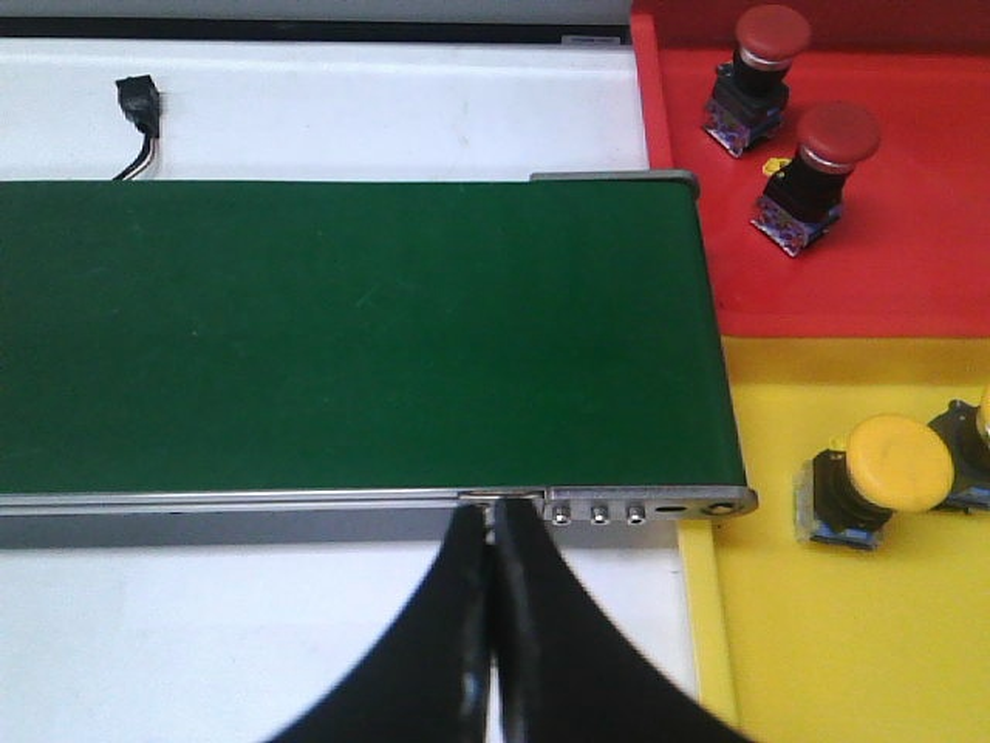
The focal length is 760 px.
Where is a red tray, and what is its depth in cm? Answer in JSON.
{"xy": [902, 270], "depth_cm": 41.3}
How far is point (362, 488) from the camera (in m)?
0.284
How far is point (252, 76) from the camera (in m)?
0.484
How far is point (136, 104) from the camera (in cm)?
45.2
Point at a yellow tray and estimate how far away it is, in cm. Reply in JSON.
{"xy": [854, 646], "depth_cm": 32.4}
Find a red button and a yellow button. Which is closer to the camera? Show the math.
Red button: at (771, 31), depth ≈ 39.0 cm
Yellow button: at (899, 463), depth ≈ 28.4 cm
Depths: 28.4 < 39.0
Answer: yellow button
